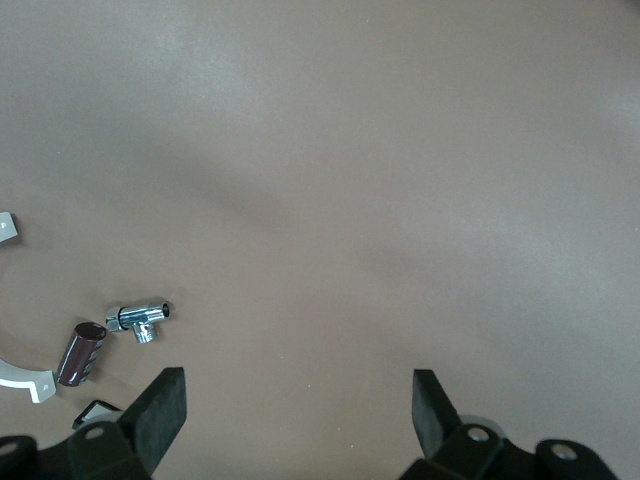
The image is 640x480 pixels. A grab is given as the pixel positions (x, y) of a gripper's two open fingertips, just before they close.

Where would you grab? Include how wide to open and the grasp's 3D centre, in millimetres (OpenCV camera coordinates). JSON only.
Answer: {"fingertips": [[64, 342], [108, 361]], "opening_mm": 50, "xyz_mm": [-249, 113, 405]}

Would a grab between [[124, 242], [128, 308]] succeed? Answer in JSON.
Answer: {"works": false, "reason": "finger_hits_object"}

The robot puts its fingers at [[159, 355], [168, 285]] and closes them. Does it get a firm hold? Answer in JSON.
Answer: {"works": true}

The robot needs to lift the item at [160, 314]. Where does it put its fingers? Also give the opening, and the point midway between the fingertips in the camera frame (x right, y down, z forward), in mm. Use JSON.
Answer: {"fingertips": [[137, 293], [148, 347]], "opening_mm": 59, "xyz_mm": [-186, 79, 397]}

